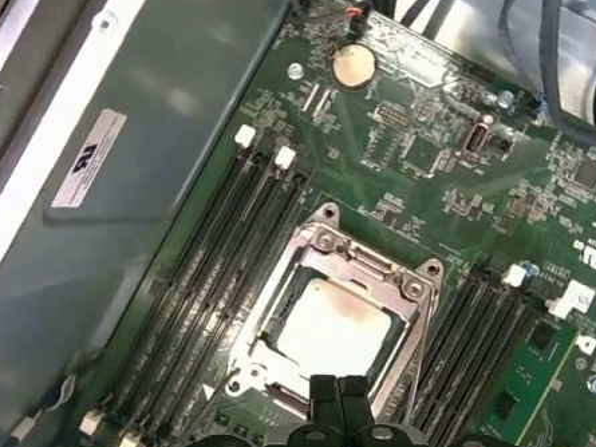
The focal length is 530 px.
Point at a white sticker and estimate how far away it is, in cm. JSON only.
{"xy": [90, 159], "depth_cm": 14.6}
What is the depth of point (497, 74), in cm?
26.6
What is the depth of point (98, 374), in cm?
25.2
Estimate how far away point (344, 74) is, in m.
0.249
